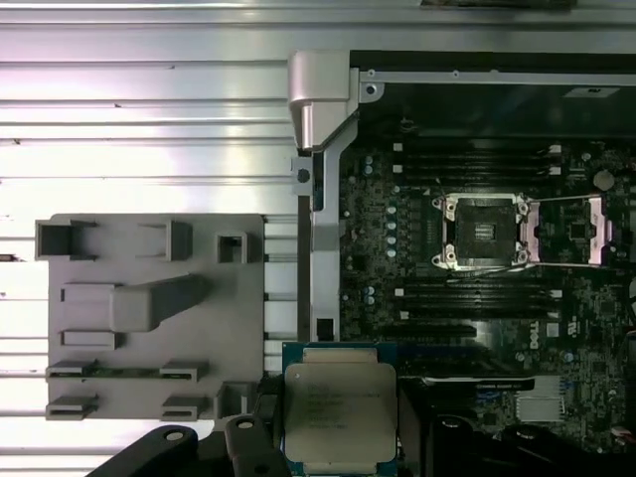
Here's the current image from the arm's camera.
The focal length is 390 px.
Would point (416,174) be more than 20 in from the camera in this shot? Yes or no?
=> No
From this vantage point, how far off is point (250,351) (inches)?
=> About 15.5 in
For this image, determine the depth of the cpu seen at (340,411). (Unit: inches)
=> About 5.7 in
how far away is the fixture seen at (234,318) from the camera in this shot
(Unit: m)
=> About 0.394 m
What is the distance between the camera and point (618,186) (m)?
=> About 0.381 m
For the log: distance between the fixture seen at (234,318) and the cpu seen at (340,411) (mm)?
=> About 266 mm
